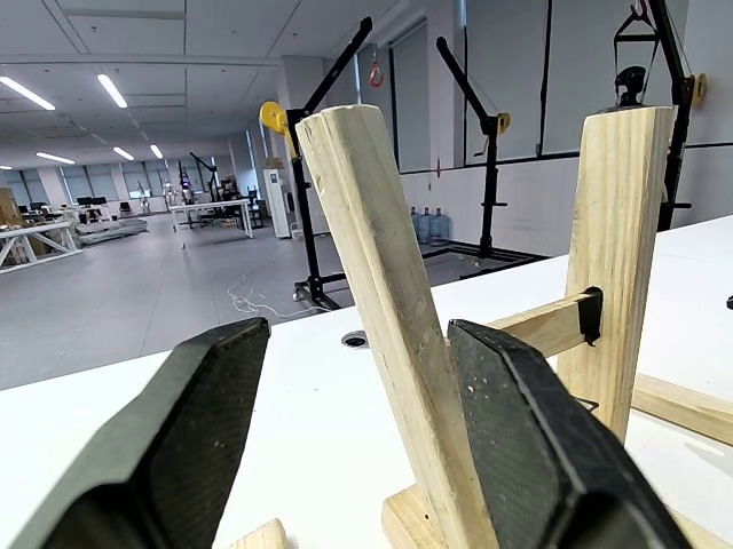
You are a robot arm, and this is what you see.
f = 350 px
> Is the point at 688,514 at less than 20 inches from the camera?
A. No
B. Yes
B.
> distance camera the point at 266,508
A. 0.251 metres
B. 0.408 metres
A.
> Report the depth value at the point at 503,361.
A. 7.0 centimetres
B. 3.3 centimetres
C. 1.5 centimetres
A.
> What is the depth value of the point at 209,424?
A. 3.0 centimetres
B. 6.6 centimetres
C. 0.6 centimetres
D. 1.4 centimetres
B.
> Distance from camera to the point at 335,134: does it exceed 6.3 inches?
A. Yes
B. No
B.
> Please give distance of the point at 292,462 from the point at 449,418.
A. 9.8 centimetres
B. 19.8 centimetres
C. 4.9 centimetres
B.
